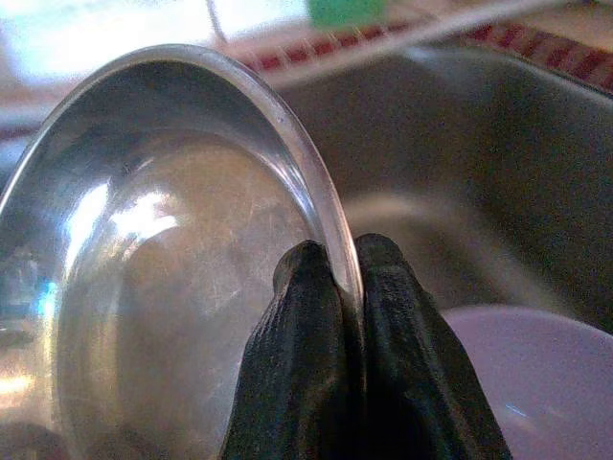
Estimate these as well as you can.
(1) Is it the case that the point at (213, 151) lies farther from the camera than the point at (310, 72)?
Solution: no
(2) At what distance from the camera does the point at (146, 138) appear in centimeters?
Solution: 14.6 cm
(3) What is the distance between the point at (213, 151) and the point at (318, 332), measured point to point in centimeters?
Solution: 9.2 cm
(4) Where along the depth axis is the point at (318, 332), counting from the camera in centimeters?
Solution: 6.2 cm
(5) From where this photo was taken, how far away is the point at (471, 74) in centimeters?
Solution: 26.2 cm
